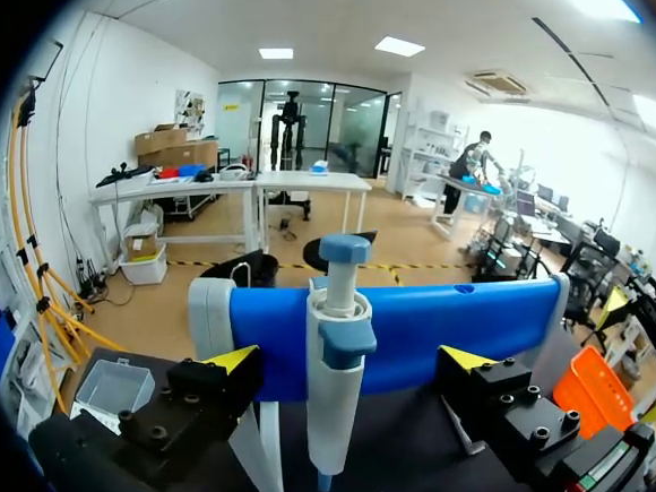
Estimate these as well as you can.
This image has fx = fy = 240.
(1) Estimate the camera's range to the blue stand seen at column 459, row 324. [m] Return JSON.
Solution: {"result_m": 0.12}
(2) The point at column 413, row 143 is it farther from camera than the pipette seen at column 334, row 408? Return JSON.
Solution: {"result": true}
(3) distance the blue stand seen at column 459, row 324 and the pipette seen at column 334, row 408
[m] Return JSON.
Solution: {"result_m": 0.09}
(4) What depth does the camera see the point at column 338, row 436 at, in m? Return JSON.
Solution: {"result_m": 0.09}
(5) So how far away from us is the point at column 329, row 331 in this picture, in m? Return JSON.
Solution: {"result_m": 0.08}
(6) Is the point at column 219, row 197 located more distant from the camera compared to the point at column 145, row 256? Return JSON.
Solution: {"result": true}
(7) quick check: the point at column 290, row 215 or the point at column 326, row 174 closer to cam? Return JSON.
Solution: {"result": "point at column 326, row 174"}
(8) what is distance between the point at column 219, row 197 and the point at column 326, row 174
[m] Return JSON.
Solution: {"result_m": 2.39}
